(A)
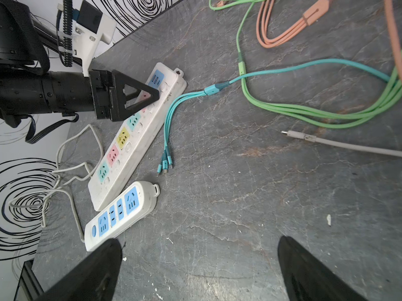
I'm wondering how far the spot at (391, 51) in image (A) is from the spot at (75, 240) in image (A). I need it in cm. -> 63.5 cm
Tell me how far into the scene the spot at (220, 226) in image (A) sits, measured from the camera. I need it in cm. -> 21.7 cm
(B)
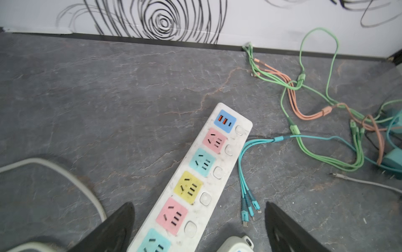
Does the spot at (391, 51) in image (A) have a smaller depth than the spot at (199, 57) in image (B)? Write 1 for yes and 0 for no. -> 1
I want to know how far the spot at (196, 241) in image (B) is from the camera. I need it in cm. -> 19.8 cm
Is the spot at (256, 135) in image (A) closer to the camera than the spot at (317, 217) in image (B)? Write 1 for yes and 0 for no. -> 1
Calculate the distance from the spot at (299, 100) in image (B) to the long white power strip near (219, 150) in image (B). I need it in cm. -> 25.5 cm
